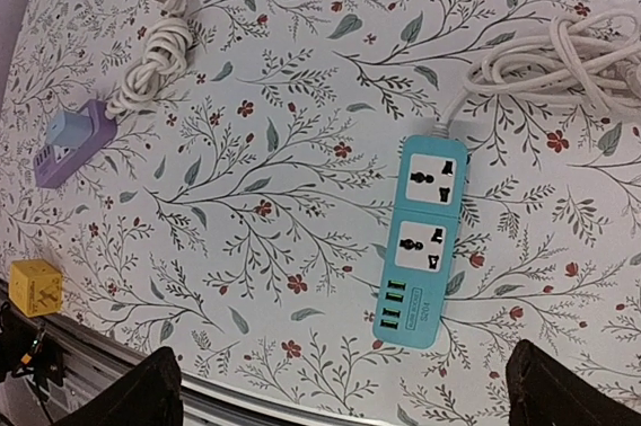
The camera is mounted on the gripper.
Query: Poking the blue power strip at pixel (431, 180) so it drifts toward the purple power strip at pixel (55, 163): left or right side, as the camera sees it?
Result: Right
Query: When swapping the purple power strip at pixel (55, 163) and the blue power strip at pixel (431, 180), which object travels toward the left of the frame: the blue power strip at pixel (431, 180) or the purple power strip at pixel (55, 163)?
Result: The blue power strip
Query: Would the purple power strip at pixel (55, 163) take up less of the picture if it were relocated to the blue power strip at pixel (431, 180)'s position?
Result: No
